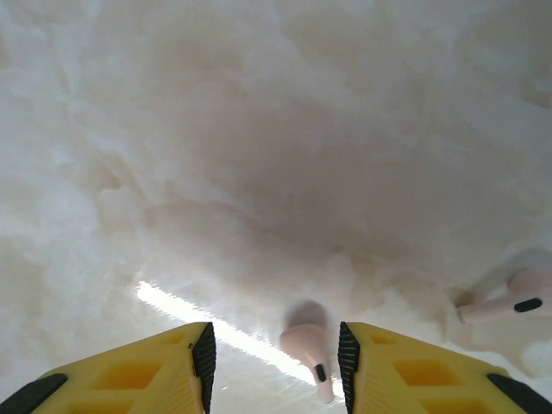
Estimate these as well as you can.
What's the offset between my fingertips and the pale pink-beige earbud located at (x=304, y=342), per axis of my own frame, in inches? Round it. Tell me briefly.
Approximately 0 inches right, 1 inch down and 1 inch forward.

